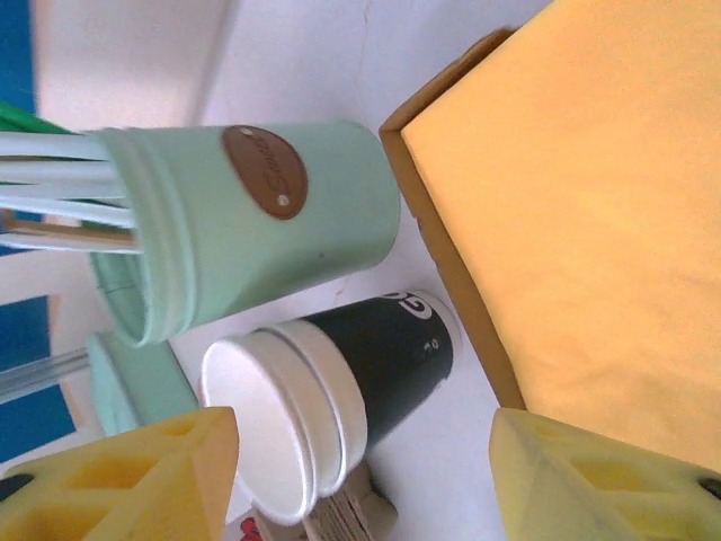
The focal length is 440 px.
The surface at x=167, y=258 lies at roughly 7 in from the camera.
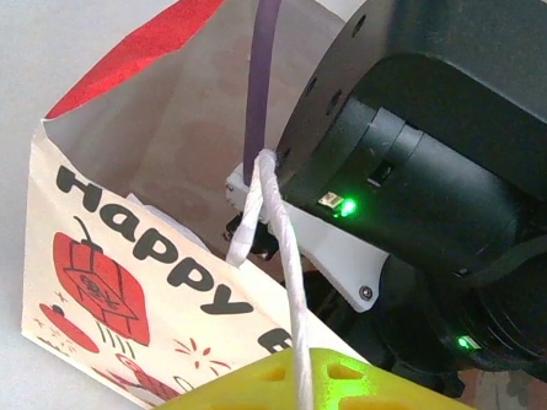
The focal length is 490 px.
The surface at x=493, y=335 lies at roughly 6 in from the camera.
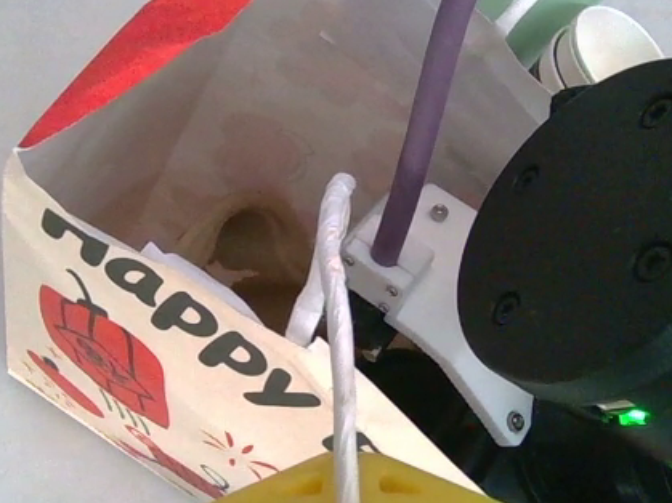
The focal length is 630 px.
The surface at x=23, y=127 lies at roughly 15 in from the camera.
